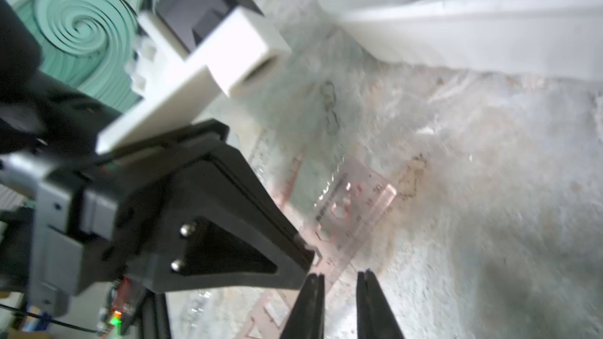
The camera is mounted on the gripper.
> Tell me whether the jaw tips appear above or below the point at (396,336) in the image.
Above.
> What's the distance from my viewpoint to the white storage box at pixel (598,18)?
0.081 metres.
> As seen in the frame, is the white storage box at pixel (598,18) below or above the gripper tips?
Above.
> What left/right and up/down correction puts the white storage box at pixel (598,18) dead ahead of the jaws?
0.082 metres right / 0.083 metres up.
